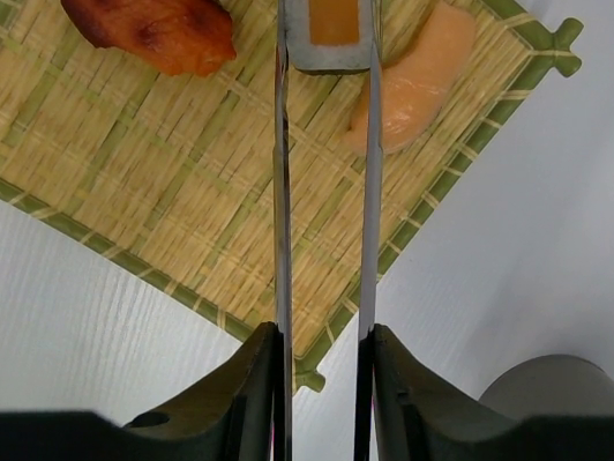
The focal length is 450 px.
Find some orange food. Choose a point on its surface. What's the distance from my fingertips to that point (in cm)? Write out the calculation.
Where the fingertips would meet: at (328, 337), depth ~ 14.9 cm
Orange food: at (182, 35), depth ~ 18.4 cm
Forward = object depth - fingertip depth = 18.4 - 14.9 = 3.5 cm
Right of the fingertips ~ -6.1 cm
Down from the fingertips ~ -12.0 cm
Distance = sqrt(forward**2 + right**2 + down**2) = sqrt(3.5**2 + (-6.1)**2 + (-12.0)**2) = 13.9 cm
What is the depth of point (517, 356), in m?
0.280
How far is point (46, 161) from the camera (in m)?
0.206
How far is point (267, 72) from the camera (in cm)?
21.0
